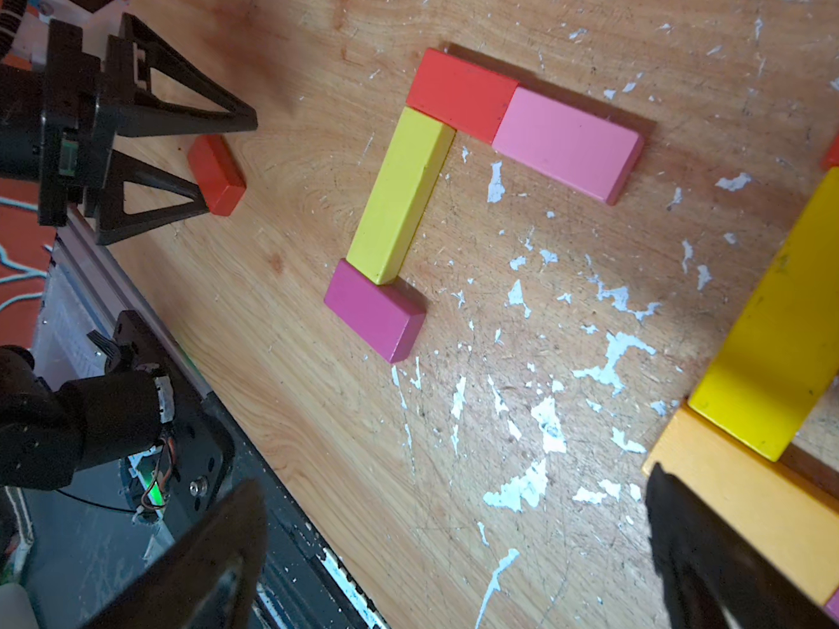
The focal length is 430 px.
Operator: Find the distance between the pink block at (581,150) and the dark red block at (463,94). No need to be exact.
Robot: 68 mm
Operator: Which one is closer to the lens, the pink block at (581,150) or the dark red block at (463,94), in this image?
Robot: the pink block
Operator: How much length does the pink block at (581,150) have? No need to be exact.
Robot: 62 mm
